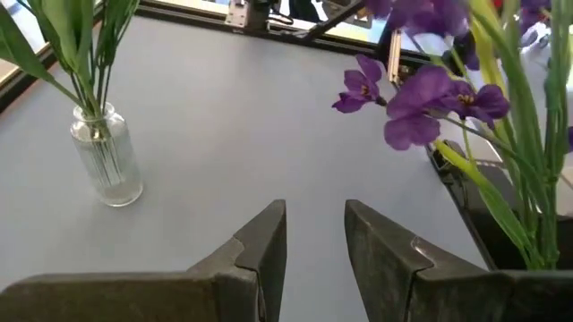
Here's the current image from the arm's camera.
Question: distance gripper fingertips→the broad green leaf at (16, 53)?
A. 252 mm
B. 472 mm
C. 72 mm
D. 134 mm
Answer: A

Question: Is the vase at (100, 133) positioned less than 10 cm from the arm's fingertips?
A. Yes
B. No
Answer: B

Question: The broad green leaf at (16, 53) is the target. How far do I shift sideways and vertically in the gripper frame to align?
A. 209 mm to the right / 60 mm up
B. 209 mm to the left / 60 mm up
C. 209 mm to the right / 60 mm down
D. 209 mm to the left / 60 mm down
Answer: B

